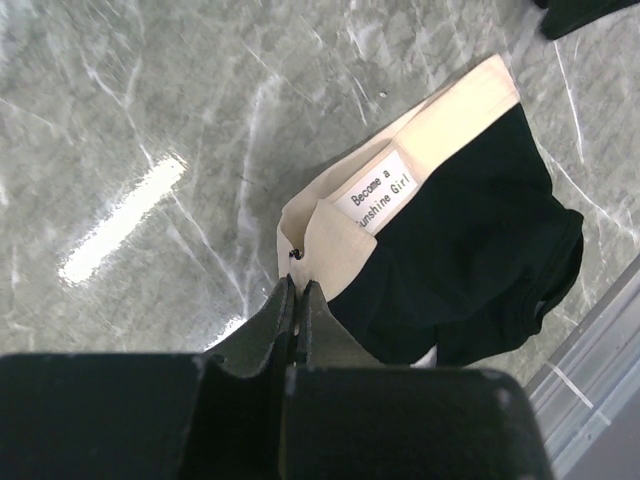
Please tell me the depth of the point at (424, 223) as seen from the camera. about 0.255 metres
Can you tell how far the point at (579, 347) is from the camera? about 0.330 metres
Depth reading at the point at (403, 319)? about 0.248 metres
